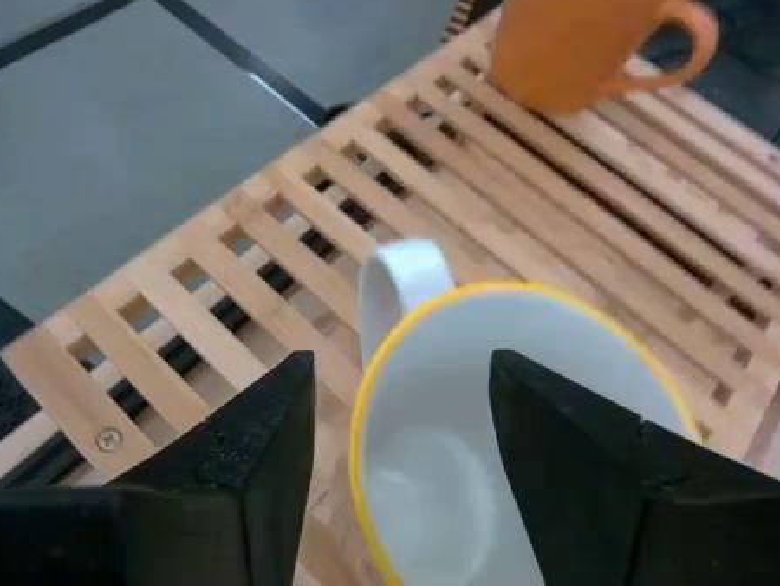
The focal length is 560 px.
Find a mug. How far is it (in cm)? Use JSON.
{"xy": [585, 7], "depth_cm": 27.4}
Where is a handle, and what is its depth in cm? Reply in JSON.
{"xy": [685, 13], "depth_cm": 26.6}
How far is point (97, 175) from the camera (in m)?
1.446
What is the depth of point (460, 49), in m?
0.357
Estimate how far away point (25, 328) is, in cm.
66.4
